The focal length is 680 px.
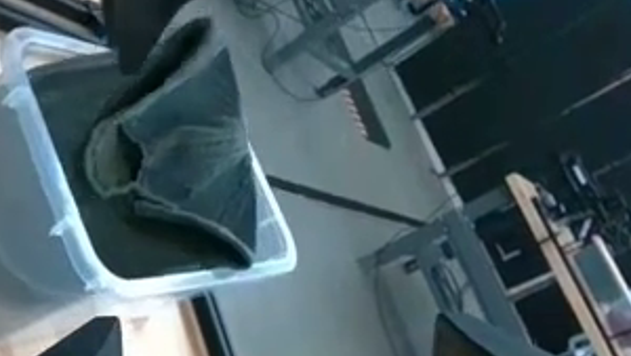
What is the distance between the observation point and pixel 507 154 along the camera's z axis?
4211 millimetres

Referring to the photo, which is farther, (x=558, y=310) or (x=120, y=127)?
(x=558, y=310)

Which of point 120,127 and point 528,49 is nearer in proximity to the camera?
point 120,127

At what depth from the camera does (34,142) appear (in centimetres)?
38.9

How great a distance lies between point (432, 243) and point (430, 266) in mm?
117

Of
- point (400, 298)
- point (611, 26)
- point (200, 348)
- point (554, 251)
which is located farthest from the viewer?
point (611, 26)

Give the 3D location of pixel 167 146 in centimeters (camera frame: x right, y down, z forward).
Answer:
(-11.4, -2.4, 51.7)

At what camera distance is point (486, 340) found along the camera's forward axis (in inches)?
3.82

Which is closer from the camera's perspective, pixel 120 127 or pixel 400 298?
pixel 120 127

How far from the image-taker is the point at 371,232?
12.458 feet

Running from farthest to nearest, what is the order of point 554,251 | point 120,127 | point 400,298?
point 400,298 > point 554,251 > point 120,127

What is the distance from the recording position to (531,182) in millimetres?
3432

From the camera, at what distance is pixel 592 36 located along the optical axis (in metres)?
4.141

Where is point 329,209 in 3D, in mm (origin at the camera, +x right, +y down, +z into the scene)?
(58, 161, 3459)

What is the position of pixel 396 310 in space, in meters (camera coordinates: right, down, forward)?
(0.399, 0.671, 3.493)

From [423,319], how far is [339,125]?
4.169 ft

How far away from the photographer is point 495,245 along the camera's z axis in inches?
133.27

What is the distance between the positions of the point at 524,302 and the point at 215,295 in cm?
290.8

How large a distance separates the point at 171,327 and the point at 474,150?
3831 mm

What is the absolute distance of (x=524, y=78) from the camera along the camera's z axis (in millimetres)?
4241

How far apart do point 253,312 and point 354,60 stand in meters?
2.128

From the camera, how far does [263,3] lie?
13.221 feet

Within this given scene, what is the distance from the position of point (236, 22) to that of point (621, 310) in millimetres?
2236
